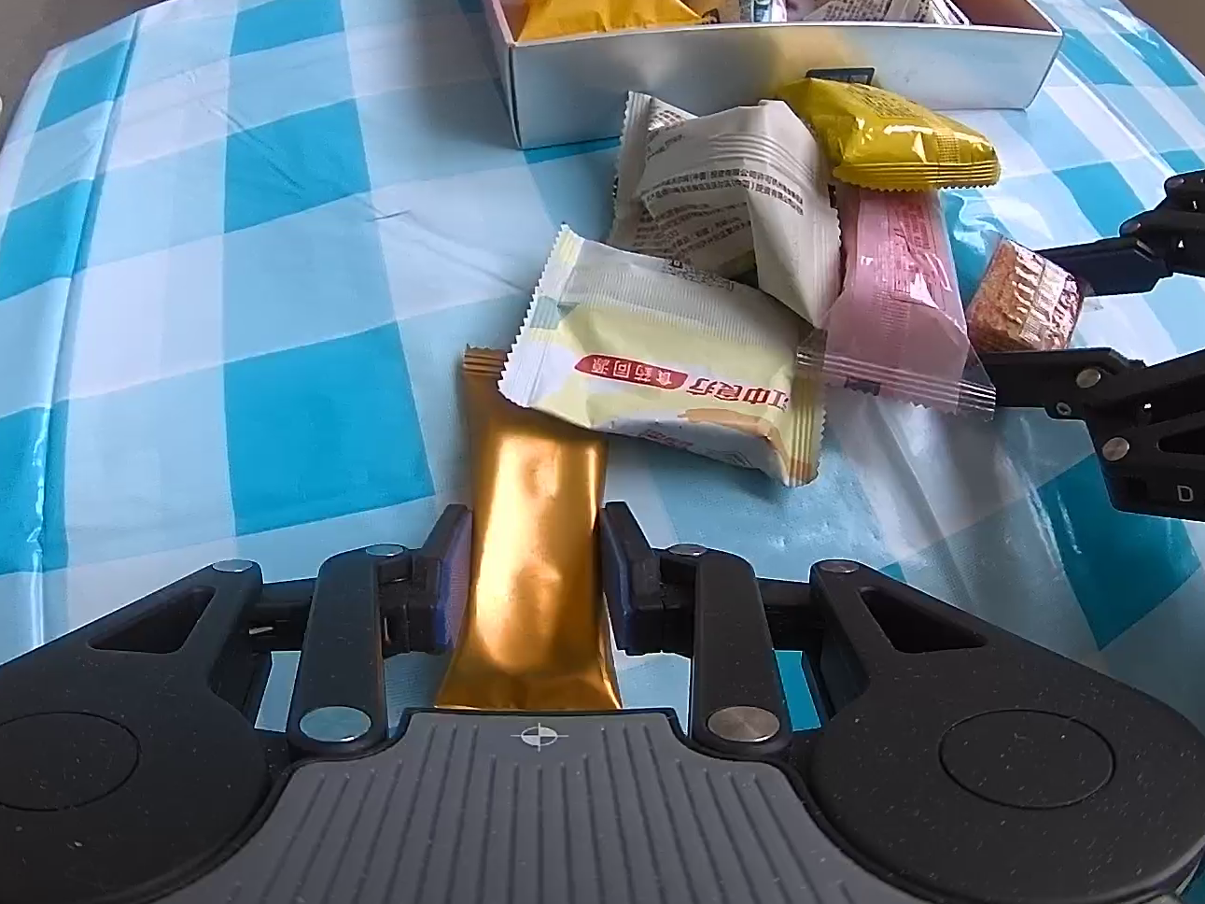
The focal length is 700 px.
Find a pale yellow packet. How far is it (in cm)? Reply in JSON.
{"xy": [671, 378], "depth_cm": 18.0}
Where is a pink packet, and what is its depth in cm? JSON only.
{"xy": [894, 296], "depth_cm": 17.0}
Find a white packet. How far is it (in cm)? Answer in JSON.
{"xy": [726, 192], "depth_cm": 18.3}
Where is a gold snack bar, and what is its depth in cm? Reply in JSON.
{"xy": [537, 546], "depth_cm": 14.5}
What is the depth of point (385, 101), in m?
0.262
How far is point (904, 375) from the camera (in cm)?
17.2
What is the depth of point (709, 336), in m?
0.186
